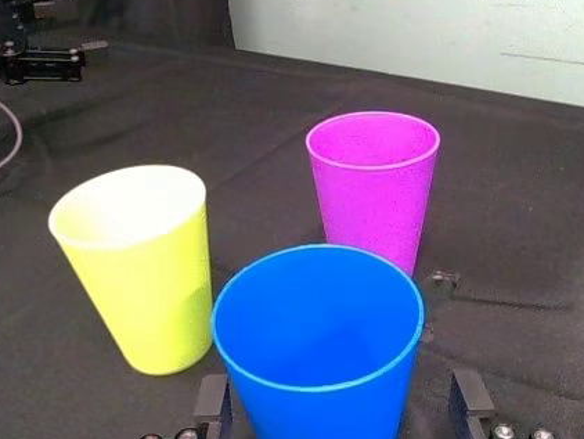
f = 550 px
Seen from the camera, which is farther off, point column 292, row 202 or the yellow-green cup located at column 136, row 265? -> Point column 292, row 202 is more distant.
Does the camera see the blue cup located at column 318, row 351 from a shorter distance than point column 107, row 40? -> yes
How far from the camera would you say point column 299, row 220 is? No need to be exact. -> It's about 35 cm away.
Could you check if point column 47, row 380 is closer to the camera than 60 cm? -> yes
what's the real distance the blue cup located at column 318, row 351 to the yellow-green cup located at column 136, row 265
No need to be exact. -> 8 cm or so.
